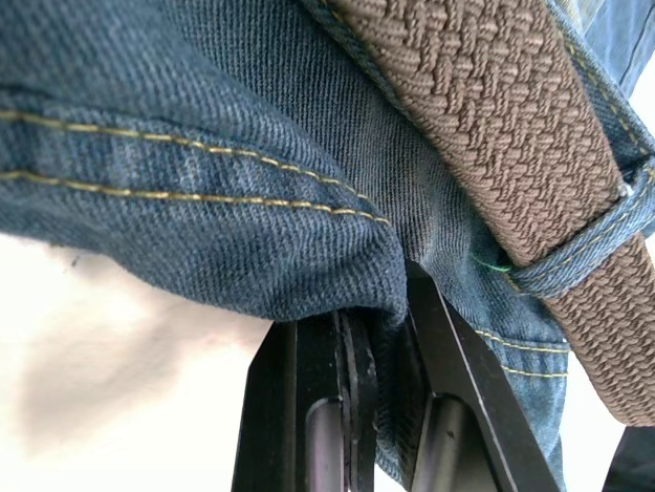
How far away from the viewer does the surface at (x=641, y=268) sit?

3.9in

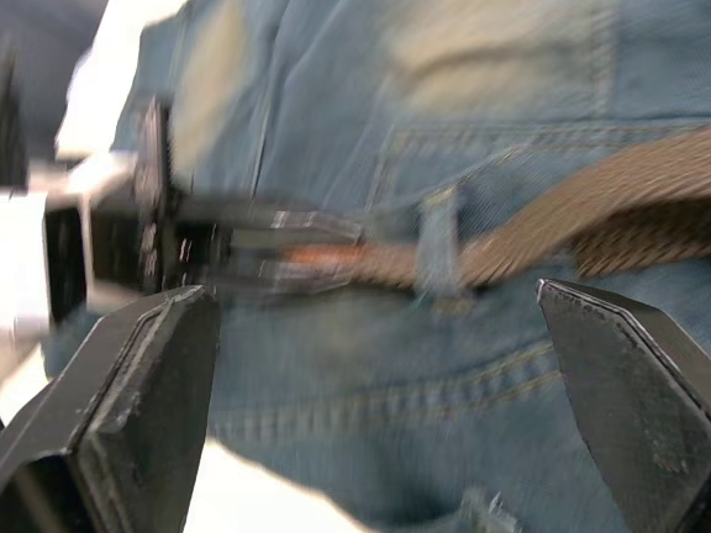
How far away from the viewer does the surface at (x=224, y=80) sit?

15.5in

